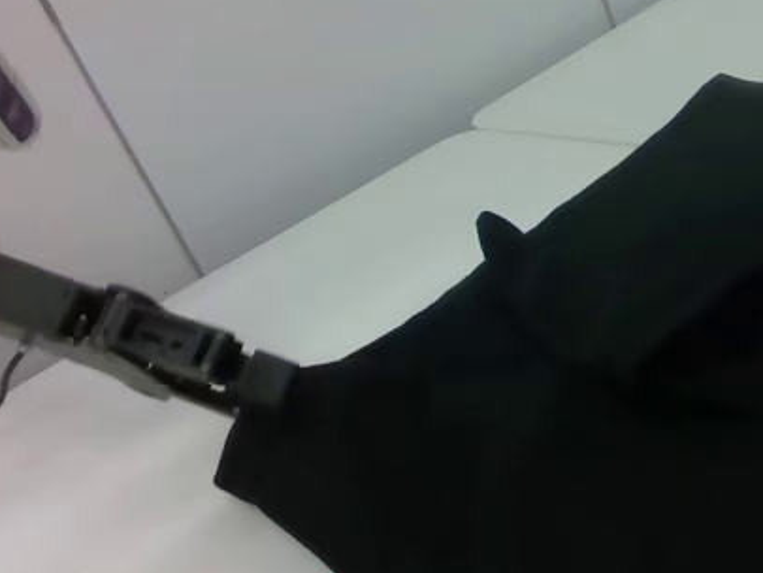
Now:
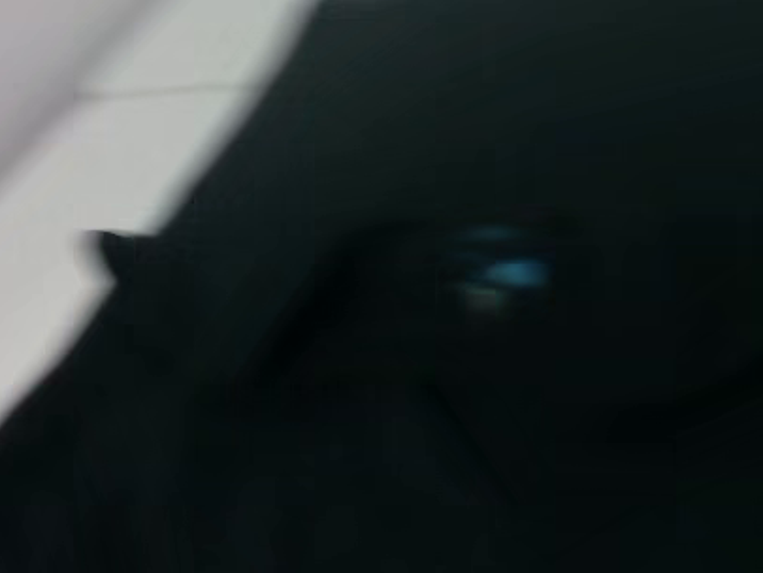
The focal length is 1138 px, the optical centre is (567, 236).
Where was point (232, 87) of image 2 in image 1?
[631, 150]
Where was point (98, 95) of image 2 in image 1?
[493, 132]
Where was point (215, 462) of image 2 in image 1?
[561, 456]
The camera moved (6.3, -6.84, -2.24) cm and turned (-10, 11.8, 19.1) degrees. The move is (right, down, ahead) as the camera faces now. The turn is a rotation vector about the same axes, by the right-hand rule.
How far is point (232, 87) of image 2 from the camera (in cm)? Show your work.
Same point in image 1: (631, 150)
Lens distortion: small
Without the rotation = (631, 150) rotated by (10, -11.8, -19.1) degrees = (330, -31)
Parallax in y = -31 - 87 = -118 px
Pixels from centre = -31 - 236 = -267 px
Depth = (focal length · move down - pixels from centre · move ahead) / parallax = (1138 · (-6.84) - (-267) · (-2.24)) / (-118) = (-7783.92 - 598.08) / (-118) = -8382 / (-118) = 71.0 cm
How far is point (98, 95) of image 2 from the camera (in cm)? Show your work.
Same point in image 1: (493, 132)
Lens distortion: small
Without the rotation = (493, 132) rotated by (10, -11.8, -19.1) degrees = (182, -5)
Parallax in y = -5 - 95 = -100 px
Pixels from centre = -5 - 236 = -241 px
Depth = (focal length · move down - pixels from centre · move ahead) / parallax = (1138 · (-6.84) - (-241) · (-2.24)) / (-100) = (-7783.92 - 539.84) / (-100) = -8323.76 / (-100) = 83.2 cm
